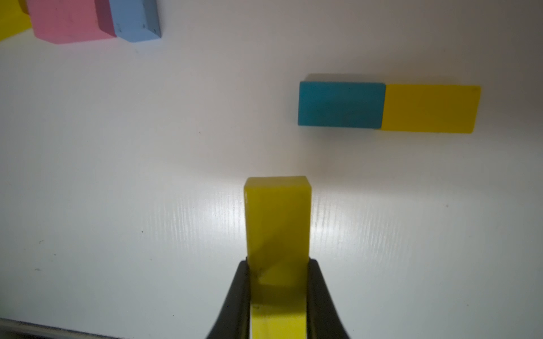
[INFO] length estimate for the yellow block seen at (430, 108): 6.2cm
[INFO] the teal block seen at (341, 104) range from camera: 13.9cm
